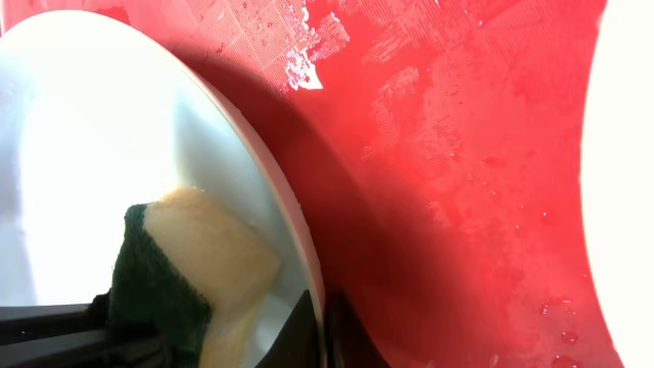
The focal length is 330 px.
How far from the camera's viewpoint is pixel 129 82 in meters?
0.115

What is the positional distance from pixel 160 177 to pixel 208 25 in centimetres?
5.5

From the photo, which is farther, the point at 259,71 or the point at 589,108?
the point at 259,71

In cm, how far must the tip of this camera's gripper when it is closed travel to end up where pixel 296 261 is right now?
1.4

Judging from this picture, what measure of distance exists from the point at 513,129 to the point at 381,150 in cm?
3.0

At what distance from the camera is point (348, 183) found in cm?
9.0

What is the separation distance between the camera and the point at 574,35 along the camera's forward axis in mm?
65

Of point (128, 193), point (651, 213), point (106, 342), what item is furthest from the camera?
point (128, 193)

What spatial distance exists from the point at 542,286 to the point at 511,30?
0.057 meters

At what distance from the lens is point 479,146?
0.075m

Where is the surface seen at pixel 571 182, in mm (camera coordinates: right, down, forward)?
(52, 0, 69)

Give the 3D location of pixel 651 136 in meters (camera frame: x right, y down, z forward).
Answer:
(0.061, -0.009, 0.061)

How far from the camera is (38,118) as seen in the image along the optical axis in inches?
5.58

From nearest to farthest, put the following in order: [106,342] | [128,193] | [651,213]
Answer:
[651,213] < [106,342] < [128,193]

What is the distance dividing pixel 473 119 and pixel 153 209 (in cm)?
9.1

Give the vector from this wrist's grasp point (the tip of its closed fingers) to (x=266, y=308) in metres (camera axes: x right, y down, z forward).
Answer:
(-0.018, 0.005, 0.009)

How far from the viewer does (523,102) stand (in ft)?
0.230

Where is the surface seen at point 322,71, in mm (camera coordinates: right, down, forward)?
(0, -30, 88)

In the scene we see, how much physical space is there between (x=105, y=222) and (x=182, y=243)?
7.1 cm

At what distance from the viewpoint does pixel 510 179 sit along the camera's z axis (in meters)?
0.073

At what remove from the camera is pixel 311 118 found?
0.091 metres

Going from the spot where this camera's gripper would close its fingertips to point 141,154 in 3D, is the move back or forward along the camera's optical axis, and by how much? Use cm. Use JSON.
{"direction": "forward", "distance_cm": 2.7}

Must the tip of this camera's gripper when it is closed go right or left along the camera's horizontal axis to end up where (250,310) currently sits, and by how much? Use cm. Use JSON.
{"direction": "left", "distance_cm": 2.2}

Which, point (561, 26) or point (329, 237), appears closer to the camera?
point (561, 26)

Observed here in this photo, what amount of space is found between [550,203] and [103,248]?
0.532 feet

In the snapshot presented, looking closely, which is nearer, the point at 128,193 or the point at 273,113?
the point at 273,113

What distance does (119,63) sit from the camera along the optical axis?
115 millimetres
